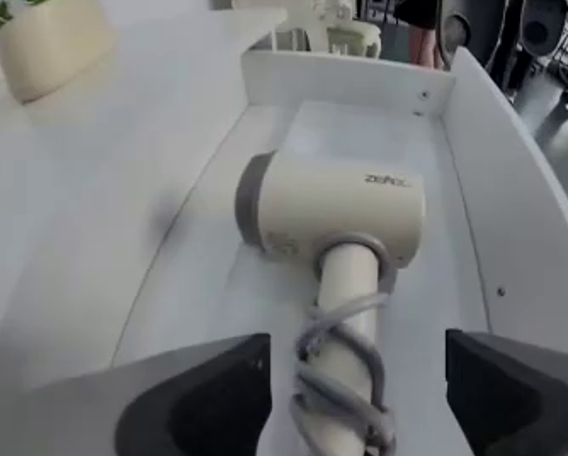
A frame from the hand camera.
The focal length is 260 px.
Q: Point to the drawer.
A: 509,205
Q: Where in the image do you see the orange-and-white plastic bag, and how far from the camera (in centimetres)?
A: no orange-and-white plastic bag in this image
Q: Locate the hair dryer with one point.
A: 329,205
